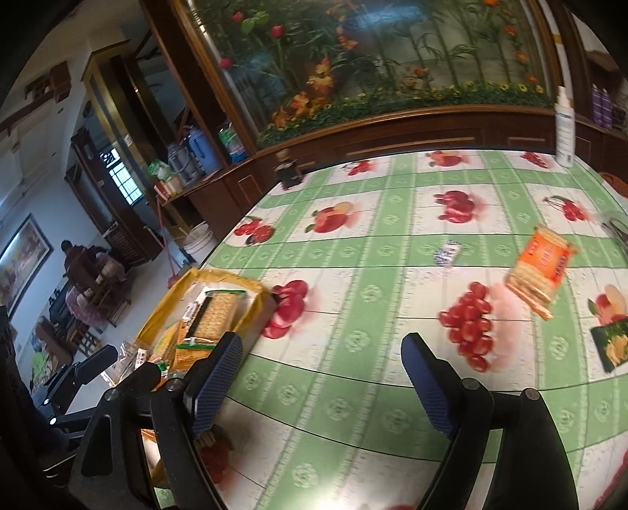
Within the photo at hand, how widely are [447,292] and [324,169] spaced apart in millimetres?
480

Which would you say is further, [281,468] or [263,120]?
[263,120]

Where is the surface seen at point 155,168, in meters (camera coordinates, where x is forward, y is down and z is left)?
(1.490, -0.827, 1.336)

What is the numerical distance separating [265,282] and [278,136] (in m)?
1.208

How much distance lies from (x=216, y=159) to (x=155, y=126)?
91.9cm

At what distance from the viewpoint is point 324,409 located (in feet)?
0.603

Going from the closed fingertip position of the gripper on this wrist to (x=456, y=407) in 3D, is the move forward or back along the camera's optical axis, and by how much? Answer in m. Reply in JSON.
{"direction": "back", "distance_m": 0.068}

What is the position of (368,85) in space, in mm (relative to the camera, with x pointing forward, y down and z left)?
(920, -910, -236)

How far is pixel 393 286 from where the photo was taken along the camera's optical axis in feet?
0.825

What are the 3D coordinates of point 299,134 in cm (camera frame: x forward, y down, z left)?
(117.7, -74.4, 11.4)

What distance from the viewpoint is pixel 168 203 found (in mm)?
1747

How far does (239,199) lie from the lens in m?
1.442

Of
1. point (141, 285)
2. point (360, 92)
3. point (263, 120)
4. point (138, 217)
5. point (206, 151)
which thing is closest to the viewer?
point (360, 92)

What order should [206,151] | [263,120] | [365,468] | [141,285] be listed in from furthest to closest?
1. [141,285]
2. [206,151]
3. [263,120]
4. [365,468]

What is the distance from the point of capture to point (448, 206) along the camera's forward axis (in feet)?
1.021

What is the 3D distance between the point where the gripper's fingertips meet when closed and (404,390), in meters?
0.100

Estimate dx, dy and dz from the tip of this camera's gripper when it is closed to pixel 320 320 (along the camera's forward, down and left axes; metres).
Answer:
(0.128, 0.017, 0.001)

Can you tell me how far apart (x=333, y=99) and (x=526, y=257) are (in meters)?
1.207

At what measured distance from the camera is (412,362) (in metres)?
0.097

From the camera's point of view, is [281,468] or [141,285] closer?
[281,468]

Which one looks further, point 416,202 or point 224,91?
point 224,91

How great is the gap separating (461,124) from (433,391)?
1.213 m

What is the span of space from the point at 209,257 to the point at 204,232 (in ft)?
5.186

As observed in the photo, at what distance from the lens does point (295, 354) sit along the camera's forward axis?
0.236m

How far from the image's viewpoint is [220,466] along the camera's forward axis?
0.533ft

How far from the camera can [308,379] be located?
0.695ft

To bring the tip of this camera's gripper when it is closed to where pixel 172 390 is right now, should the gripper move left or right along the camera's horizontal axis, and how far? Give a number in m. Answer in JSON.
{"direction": "left", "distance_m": 0.054}
